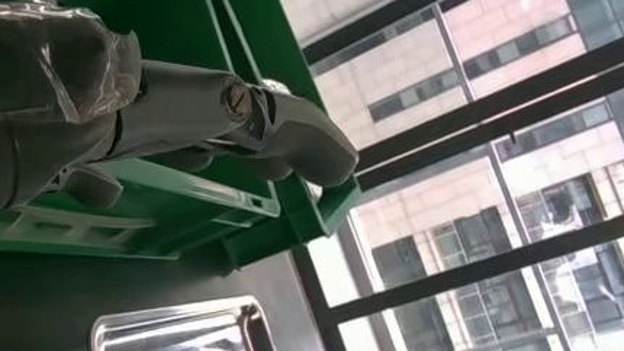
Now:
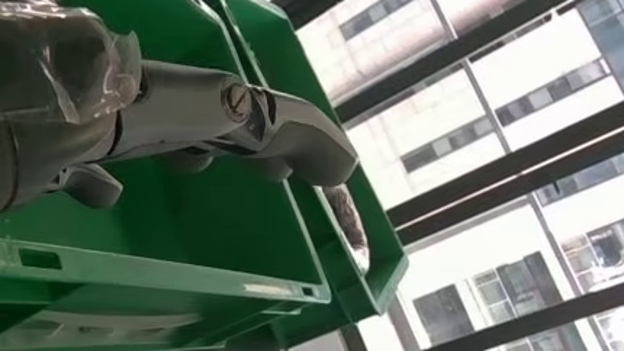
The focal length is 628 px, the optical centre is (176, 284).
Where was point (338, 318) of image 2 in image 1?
[289, 238]
